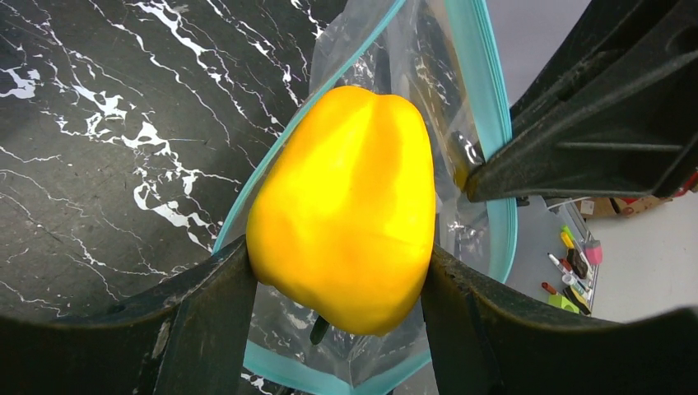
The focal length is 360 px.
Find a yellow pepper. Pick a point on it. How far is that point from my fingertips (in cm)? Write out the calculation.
Where the fingertips would meet: at (337, 246), depth ≈ 14.9 cm
Yellow pepper: at (342, 211), depth ≈ 11.4 cm
Forward = object depth − fingertip depth = 11.4 − 14.9 = -3.5 cm
Right of the fingertips ≈ 0.2 cm
Down from the fingertips ≈ -1.5 cm
Straight-line distance = √(forward² + right² + down²) = √((-3.5)² + 0.2² + (-1.5)²) = 3.8 cm
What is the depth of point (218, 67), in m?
0.345
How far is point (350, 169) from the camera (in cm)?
12.1
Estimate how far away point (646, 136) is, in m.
0.137
